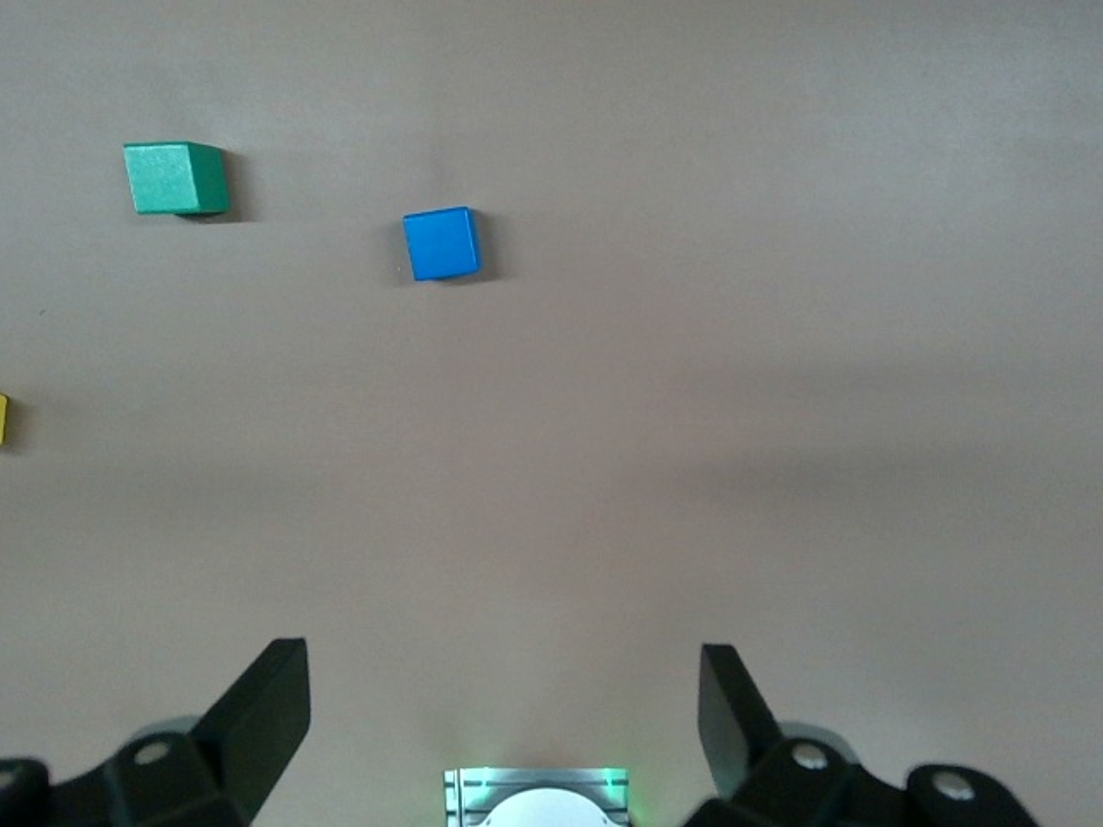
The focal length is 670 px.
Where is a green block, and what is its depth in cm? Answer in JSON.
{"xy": [178, 176], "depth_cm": 48.8}
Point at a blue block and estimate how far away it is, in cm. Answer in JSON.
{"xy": [442, 240], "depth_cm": 50.5}
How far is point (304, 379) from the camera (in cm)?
58.4
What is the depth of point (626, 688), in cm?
67.8
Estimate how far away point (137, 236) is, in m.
0.548
